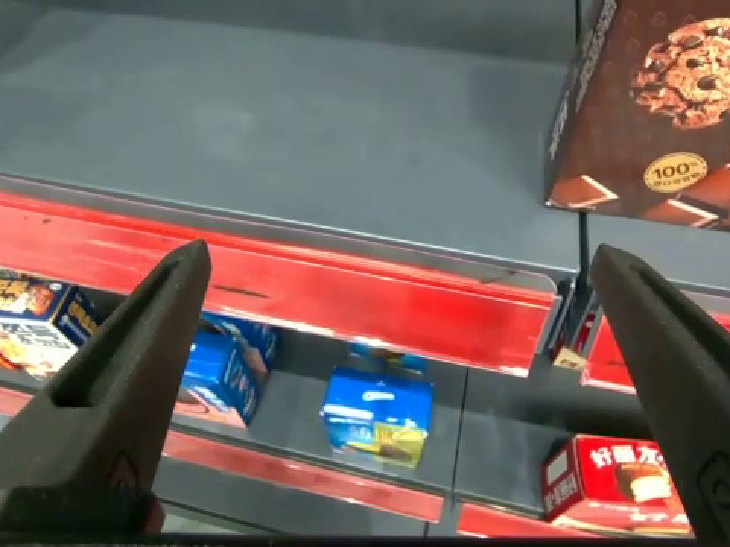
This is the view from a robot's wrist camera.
[INFO] the brown cookie box at pixel column 689, row 107 camera range: 15.6 centimeters
[INFO] the spot at pixel column 642, row 50 distance from viewpoint: 14.5 centimeters
[INFO] proximity winner the spot at pixel column 52, row 421 vs the spot at pixel column 142, row 152: the spot at pixel column 52, row 421
[INFO] camera-to-spot at pixel column 466, row 88 distance: 24.7 centimeters
[INFO] front-most of the spot at pixel column 453, row 438, the spot at pixel column 306, row 225: the spot at pixel column 306, row 225
